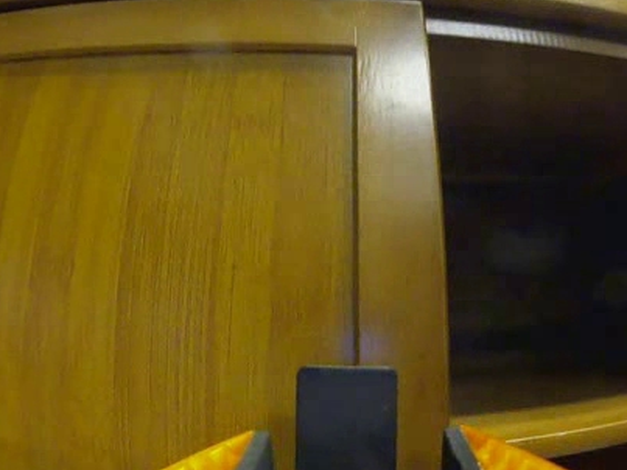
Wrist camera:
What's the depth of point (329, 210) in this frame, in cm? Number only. 17.9
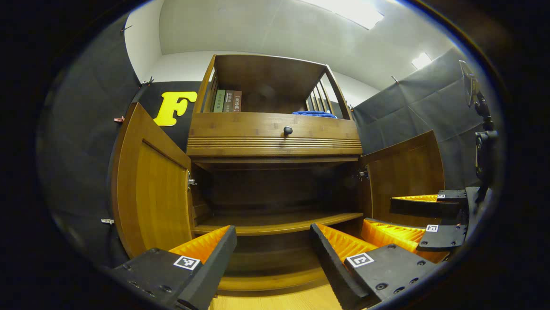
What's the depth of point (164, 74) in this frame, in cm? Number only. 119.6
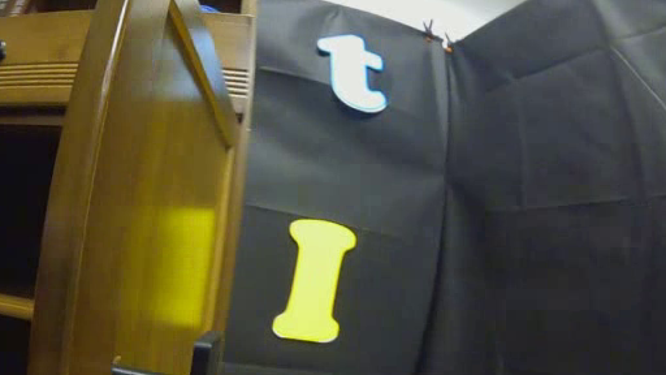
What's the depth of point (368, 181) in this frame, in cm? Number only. 104.0
